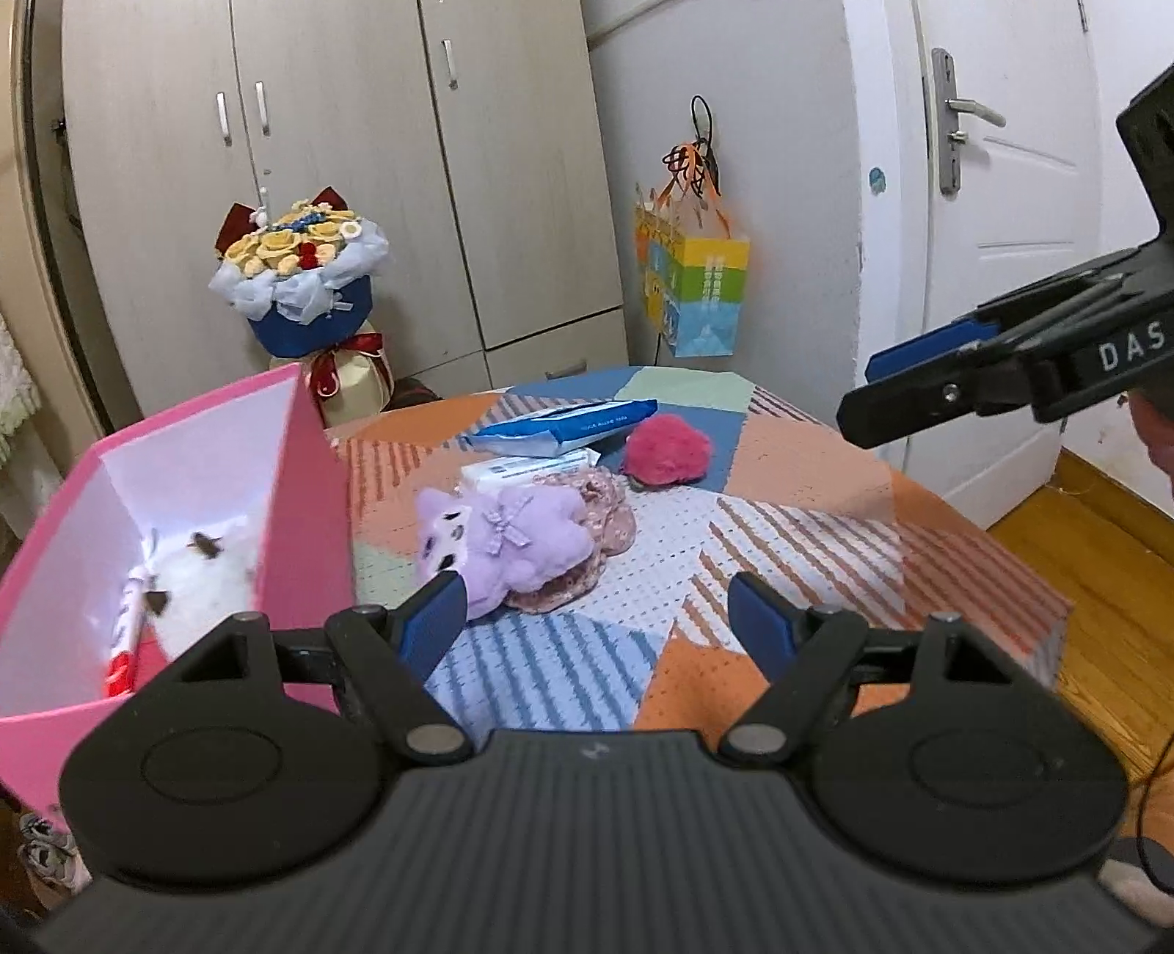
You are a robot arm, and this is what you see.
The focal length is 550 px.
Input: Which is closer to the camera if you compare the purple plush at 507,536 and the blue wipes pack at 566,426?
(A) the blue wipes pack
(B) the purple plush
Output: (B)
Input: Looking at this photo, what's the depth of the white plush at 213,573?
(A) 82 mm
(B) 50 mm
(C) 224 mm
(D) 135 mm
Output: (C)
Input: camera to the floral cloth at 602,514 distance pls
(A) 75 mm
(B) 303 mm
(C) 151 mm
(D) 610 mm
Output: (B)
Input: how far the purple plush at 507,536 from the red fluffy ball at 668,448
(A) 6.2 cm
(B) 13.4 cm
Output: (B)
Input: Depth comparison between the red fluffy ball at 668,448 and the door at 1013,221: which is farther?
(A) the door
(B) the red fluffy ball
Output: (A)
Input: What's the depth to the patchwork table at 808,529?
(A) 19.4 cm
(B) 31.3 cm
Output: (B)
